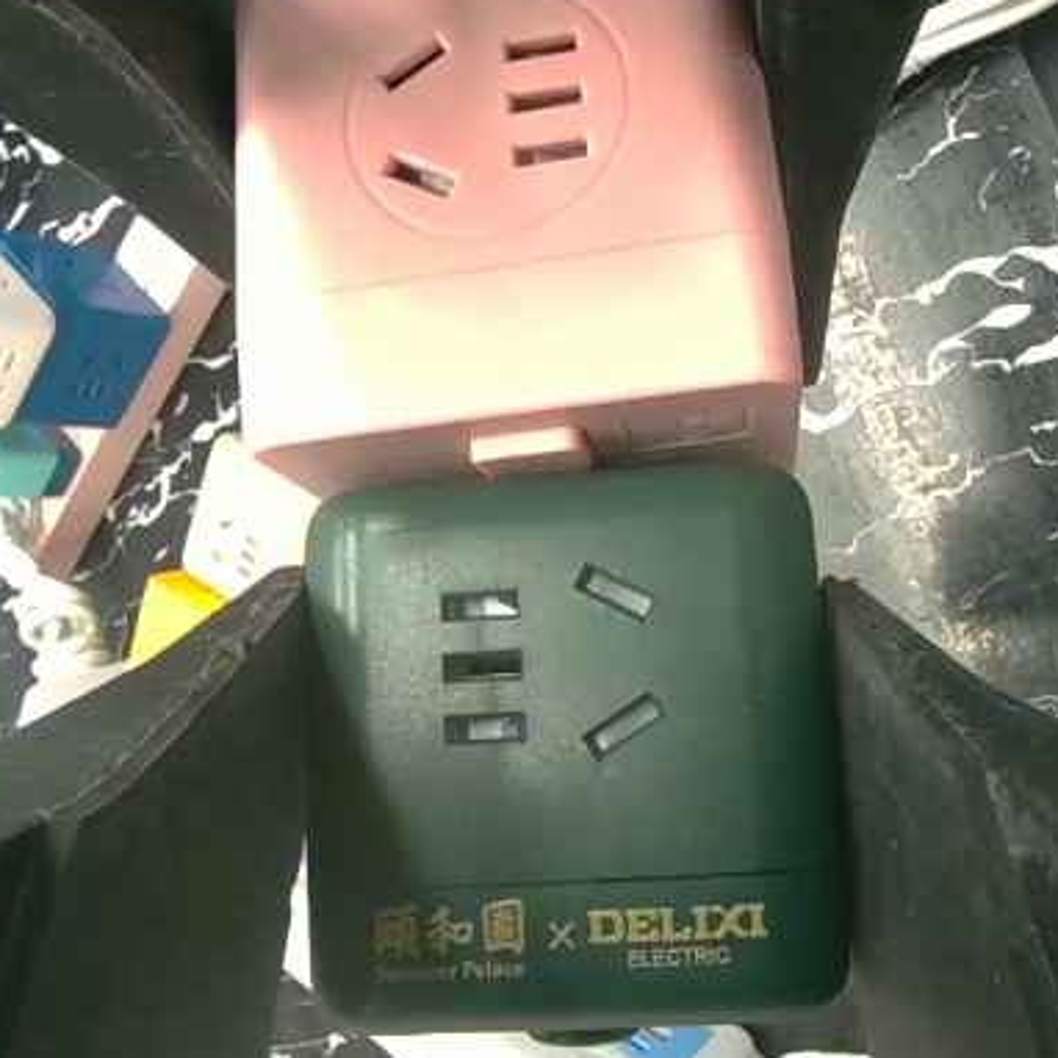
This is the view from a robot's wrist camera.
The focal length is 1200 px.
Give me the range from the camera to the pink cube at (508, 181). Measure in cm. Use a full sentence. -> The pink cube at (508, 181) lies at roughly 12.5 centimeters from the camera.
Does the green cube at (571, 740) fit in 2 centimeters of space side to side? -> no
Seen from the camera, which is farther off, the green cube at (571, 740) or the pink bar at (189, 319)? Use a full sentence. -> As for the green cube at (571, 740) and the pink bar at (189, 319), the farther away is the pink bar.
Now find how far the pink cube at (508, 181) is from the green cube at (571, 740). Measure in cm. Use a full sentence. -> Measured point to point, the green cube at (571, 740) and the pink cube at (508, 181) are 5.8 centimeters apart.
